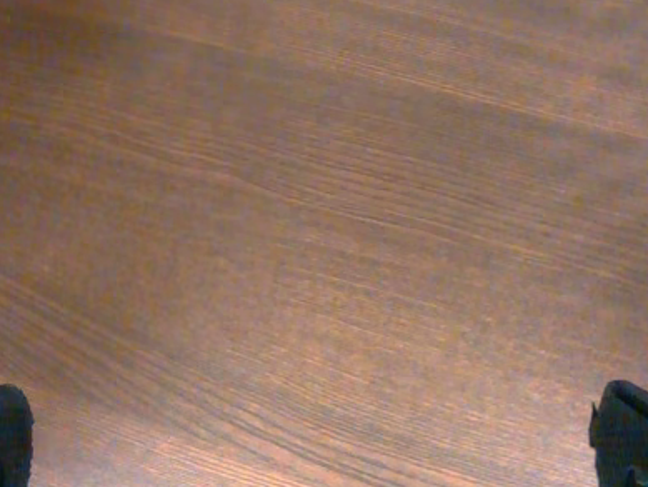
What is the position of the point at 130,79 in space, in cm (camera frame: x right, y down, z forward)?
(-15.4, -13.1, 42.7)

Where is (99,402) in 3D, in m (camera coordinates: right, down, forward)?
(-0.154, 0.109, 0.375)

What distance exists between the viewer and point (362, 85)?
1.320 ft

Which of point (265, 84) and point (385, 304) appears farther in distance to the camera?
point (265, 84)

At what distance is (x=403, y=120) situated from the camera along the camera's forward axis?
1.287 ft

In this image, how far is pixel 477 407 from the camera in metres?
0.345

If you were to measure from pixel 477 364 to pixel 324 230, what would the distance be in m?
0.135

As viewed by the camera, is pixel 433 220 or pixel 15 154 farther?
pixel 15 154

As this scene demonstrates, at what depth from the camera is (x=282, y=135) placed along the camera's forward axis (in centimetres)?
40.1

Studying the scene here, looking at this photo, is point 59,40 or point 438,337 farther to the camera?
point 59,40

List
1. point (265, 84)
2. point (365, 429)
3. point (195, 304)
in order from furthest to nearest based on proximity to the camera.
point (265, 84) → point (195, 304) → point (365, 429)

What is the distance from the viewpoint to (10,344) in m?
0.392

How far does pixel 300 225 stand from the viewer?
38.5 centimetres

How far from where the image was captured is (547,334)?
0.350m

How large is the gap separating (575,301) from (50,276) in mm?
369

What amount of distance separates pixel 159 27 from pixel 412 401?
1.137ft

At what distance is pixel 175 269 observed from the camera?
0.389m

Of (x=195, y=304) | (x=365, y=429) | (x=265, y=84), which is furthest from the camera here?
(x=265, y=84)

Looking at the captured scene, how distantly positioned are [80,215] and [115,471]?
0.182 metres

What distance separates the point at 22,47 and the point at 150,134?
0.482 ft

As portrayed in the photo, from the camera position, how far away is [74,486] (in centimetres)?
36.5

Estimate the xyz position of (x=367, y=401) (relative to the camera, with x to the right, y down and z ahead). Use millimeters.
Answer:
(28, 102, 354)

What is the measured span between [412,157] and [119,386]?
259 mm
